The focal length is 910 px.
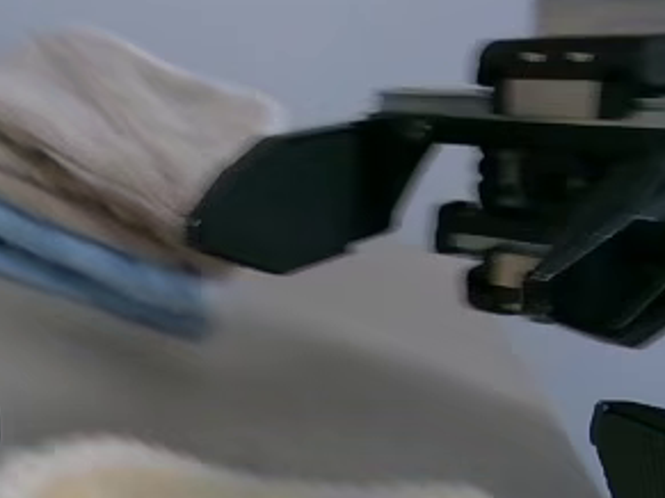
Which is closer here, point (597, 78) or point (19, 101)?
point (597, 78)

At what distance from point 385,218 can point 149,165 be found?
155 mm

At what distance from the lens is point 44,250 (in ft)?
1.180

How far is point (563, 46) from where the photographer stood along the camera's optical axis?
0.207 meters

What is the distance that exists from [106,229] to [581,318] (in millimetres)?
215

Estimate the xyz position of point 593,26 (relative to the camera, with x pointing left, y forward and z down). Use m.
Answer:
(-0.056, 0.214, -0.048)

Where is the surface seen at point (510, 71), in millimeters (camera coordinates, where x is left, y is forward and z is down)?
(-38, 212, -38)

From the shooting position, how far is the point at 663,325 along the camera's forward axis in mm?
209

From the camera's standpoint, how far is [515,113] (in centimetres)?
21.0

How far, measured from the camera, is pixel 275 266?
0.646ft

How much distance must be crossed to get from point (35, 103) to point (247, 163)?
198 millimetres

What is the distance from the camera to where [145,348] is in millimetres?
356

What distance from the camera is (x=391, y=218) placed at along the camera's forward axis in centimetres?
22.8

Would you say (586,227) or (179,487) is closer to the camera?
(586,227)

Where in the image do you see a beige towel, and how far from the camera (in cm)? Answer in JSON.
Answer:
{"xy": [85, 129], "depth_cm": 35.9}

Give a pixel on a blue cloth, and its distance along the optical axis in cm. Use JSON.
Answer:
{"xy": [28, 247], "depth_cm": 36.0}

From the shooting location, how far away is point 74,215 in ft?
1.171

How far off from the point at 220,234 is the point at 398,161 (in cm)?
5.9
